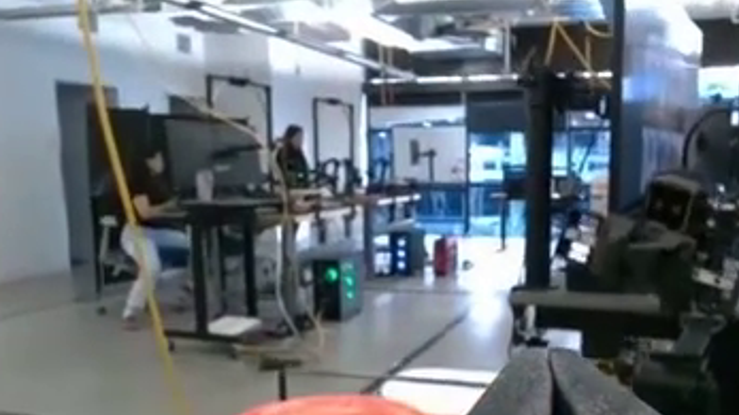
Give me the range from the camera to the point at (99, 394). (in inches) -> The depth is 142.3 in.
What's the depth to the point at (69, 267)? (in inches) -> Looks like 254.4 in.
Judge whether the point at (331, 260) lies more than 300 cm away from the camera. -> yes
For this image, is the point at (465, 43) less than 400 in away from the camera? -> yes
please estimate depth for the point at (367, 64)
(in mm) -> Somewhere near 5659 mm.
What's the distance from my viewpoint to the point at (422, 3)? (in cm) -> Estimated at 542.5 cm.
